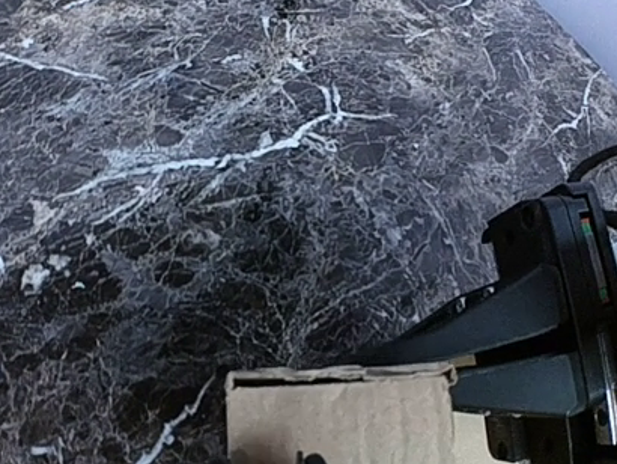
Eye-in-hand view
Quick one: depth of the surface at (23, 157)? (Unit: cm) 24.7 cm
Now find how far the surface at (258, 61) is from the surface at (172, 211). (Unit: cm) 13.2 cm
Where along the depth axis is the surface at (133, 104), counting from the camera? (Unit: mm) 286 mm
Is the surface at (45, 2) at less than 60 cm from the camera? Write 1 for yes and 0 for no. 1
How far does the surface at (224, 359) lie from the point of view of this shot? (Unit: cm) 24.1 cm
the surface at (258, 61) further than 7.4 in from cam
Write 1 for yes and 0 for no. 1
